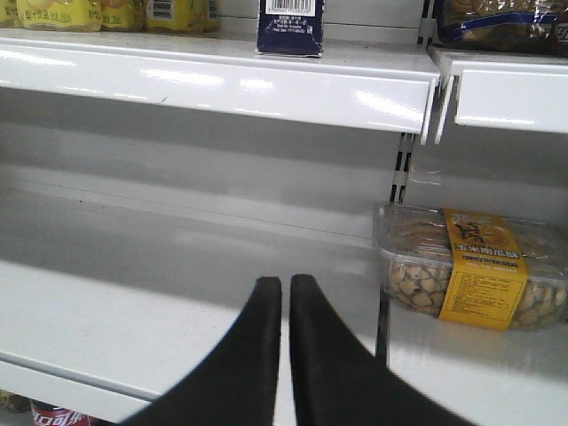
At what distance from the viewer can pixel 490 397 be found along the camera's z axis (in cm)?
41.8

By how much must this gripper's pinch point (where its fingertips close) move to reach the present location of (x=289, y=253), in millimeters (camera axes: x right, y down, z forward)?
(9, 50, 529)

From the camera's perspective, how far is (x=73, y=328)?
0.488 meters

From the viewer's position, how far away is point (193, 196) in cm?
72.2

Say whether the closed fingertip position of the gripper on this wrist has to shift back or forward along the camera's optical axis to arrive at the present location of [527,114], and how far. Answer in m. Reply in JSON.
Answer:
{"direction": "forward", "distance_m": 0.099}

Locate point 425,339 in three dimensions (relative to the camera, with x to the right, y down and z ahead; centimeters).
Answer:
(15.7, 15.5, 48.8)

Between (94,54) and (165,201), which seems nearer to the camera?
(94,54)

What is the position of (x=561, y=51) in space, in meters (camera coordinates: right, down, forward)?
(0.257, -0.138, 0.409)

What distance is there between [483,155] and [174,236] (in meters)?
0.459

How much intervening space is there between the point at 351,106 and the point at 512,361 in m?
0.365

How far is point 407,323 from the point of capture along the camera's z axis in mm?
512

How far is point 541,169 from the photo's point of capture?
562mm

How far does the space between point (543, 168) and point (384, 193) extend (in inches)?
7.86

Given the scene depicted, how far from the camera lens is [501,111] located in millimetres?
222

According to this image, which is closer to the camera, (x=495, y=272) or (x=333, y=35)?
(x=495, y=272)

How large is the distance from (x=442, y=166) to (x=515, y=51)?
0.622 ft

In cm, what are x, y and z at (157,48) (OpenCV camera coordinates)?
(-8.4, -10.1, 29.5)

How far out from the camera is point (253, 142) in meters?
0.655

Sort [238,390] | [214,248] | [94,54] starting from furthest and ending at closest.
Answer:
1. [214,248]
2. [94,54]
3. [238,390]

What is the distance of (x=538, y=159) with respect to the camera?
0.559 metres

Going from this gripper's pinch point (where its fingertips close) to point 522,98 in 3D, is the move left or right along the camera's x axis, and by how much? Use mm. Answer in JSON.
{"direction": "right", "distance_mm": 118}

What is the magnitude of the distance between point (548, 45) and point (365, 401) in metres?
0.463

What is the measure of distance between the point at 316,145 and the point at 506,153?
0.247 metres

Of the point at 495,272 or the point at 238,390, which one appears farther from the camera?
the point at 495,272

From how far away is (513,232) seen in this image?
538 mm

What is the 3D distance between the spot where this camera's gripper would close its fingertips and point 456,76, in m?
0.173

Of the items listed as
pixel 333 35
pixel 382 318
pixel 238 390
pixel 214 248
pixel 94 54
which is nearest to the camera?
pixel 238 390
